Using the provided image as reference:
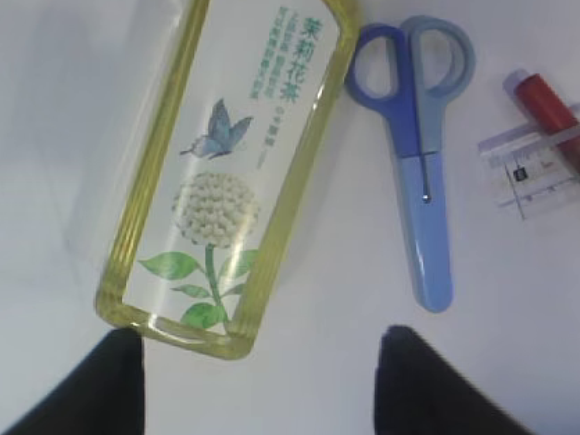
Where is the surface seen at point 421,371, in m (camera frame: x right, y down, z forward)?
(0.019, 0.022, 0.102)

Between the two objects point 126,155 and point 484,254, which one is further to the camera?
point 484,254

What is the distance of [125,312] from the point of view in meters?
0.226

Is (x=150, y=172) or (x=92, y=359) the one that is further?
(x=150, y=172)

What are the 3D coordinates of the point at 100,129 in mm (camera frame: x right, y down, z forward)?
(-77, -36, 274)

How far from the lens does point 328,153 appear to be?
28.8 centimetres

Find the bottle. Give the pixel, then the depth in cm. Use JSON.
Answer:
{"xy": [236, 150], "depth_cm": 22.1}

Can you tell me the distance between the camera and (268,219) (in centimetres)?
22.8

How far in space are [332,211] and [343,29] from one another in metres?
0.089

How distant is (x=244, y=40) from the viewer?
0.217 meters

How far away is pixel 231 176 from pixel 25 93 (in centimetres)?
10.5

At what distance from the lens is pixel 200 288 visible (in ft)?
0.739

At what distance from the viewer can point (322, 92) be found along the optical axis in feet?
0.741

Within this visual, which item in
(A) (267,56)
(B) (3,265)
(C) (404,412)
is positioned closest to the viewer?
(C) (404,412)

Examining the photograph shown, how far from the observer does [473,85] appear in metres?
0.292

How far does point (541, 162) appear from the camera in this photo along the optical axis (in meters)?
0.293

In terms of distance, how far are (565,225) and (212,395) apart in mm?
169
